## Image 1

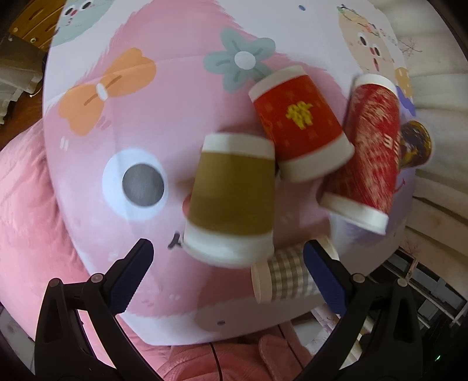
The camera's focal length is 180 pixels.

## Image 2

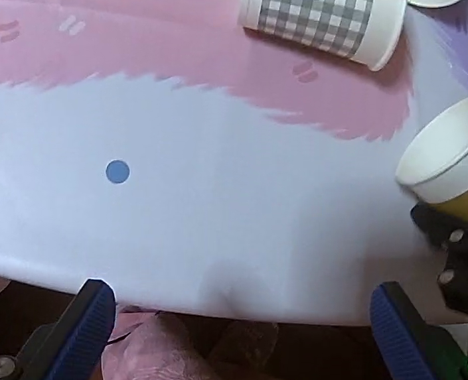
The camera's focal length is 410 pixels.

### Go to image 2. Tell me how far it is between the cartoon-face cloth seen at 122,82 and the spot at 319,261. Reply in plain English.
The cartoon-face cloth seen at 122,82 and the spot at 319,261 are 171 mm apart.

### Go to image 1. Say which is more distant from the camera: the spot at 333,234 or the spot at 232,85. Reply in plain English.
Comparing how far the spot at 333,234 and the spot at 232,85 are from the camera, the farther is the spot at 333,234.

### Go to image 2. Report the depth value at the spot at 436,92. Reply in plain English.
The distance between the lens and the spot at 436,92 is 294 mm.

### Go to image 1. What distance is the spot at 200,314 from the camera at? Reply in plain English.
Looking through the camera, the spot at 200,314 is about 227 mm away.

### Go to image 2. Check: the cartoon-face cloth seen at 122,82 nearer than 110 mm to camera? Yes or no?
No.

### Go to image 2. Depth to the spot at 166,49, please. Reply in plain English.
In camera coordinates, the spot at 166,49 has a depth of 262 mm.

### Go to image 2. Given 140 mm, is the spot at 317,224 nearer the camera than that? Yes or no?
No.

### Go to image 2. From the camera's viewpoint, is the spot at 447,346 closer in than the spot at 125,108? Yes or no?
Yes.

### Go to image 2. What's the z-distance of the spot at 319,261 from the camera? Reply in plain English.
Looking through the camera, the spot at 319,261 is about 254 mm away.

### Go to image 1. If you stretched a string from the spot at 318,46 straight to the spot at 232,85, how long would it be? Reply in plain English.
A straight line from the spot at 318,46 to the spot at 232,85 would be 132 mm long.

